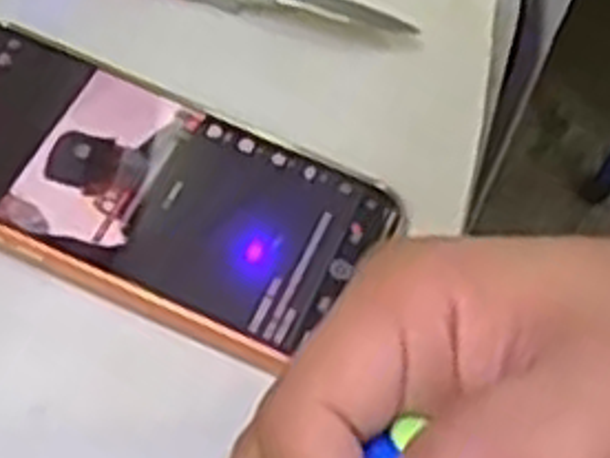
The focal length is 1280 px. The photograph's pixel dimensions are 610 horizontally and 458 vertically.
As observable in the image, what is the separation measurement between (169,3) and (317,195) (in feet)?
0.35

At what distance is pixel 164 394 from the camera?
377mm

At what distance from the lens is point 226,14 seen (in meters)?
0.47

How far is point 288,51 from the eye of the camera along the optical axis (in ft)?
1.55

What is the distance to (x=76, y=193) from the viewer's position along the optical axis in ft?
1.32

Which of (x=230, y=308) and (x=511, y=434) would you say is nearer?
(x=511, y=434)

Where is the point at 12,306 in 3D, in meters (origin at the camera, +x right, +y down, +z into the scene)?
(-0.089, 0.024, 0.388)

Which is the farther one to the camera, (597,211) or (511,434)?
(597,211)

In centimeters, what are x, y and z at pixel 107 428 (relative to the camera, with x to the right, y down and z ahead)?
(-5.7, 5.7, 37.1)

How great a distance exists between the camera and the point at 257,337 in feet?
1.27

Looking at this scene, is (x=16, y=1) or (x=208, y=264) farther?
(x=16, y=1)

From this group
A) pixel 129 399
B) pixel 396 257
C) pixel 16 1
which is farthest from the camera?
pixel 16 1

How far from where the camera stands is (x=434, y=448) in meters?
0.23

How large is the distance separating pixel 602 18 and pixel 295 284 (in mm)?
1479

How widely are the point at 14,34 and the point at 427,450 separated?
0.858 ft

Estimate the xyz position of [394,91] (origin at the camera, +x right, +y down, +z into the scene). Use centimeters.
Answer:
(3.3, -5.0, 46.7)

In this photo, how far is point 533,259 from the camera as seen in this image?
0.26 m

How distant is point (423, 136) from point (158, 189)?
0.10 meters

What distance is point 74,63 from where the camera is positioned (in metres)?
0.44

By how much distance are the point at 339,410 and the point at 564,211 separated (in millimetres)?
1173

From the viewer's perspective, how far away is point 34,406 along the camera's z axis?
0.37 metres

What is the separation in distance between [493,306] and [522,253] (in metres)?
0.02

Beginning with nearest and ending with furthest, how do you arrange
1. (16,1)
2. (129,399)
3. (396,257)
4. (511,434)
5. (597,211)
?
(511,434)
(396,257)
(129,399)
(16,1)
(597,211)
